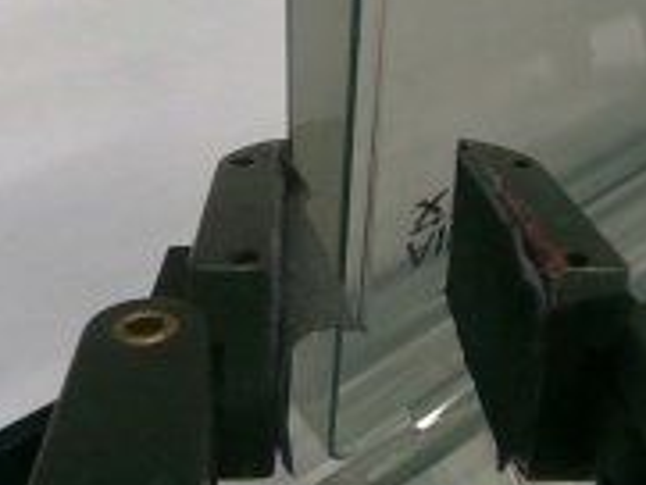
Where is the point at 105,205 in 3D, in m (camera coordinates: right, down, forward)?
(-0.048, -0.008, 0.168)

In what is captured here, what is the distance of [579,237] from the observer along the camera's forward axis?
82mm

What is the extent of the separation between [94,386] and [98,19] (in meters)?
0.14

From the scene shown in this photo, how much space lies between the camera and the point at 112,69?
17.7 cm

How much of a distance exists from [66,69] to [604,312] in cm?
13.7

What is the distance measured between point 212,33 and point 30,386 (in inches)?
3.65

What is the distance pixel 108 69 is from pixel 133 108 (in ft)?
0.04

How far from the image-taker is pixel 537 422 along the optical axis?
0.08m

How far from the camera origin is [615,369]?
75 millimetres

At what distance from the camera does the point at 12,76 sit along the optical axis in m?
0.17

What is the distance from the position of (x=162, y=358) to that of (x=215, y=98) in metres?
0.12

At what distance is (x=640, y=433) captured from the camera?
6.9 centimetres

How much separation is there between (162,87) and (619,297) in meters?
0.13

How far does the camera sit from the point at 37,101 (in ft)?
0.56

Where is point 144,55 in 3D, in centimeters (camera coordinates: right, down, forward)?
(-4.3, -4.5, 18.1)

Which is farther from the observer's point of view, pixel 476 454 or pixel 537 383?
pixel 476 454

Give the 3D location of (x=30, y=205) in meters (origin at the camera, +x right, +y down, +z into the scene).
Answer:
(-0.062, -0.008, 0.163)

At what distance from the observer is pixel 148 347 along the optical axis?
7.0 cm

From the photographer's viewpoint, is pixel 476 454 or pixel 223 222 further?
pixel 476 454

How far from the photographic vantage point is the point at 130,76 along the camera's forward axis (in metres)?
0.18
